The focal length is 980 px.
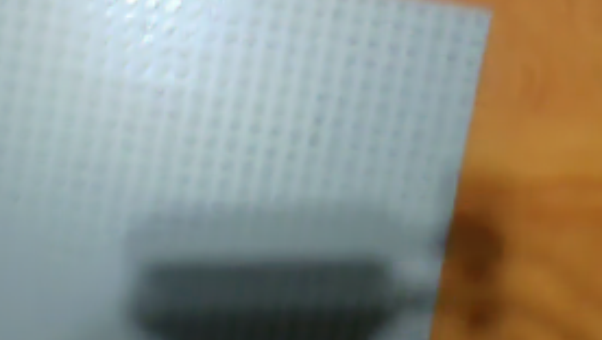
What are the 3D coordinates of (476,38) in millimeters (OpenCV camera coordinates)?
(69, -52, 396)

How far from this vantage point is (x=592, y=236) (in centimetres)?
41.0

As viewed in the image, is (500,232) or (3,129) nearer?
(3,129)

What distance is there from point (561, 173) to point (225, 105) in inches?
5.45

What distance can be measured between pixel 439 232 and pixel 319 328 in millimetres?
61

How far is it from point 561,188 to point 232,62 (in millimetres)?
142

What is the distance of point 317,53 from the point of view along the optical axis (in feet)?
1.27

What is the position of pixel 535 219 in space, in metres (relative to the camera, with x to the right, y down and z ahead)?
(0.094, 0.020, 0.406)

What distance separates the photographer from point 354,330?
0.40 meters

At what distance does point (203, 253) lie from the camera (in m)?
0.39

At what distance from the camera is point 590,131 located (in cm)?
40.8

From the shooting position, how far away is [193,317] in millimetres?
385

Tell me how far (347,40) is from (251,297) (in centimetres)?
10.8

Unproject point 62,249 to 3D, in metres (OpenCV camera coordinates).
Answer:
(-0.093, 0.031, 0.376)

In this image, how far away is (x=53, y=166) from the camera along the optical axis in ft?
1.23

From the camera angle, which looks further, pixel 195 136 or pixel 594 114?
pixel 594 114

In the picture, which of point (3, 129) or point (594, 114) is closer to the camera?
point (3, 129)

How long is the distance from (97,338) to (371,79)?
5.84 inches

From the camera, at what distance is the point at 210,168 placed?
384 mm

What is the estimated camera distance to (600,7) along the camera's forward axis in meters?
0.41

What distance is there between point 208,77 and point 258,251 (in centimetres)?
7.1
